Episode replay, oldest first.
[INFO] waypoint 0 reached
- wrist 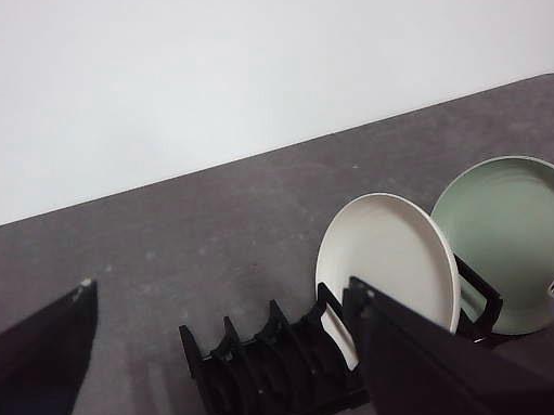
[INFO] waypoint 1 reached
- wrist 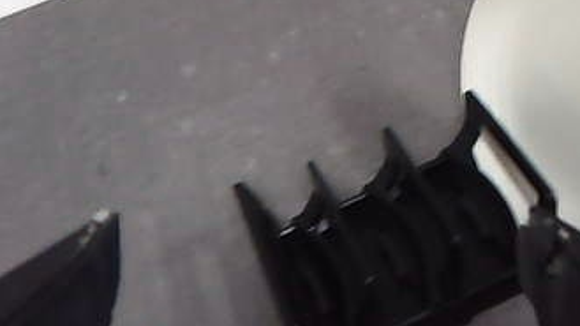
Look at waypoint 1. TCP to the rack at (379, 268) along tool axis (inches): 13
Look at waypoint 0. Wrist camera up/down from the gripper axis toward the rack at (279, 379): down
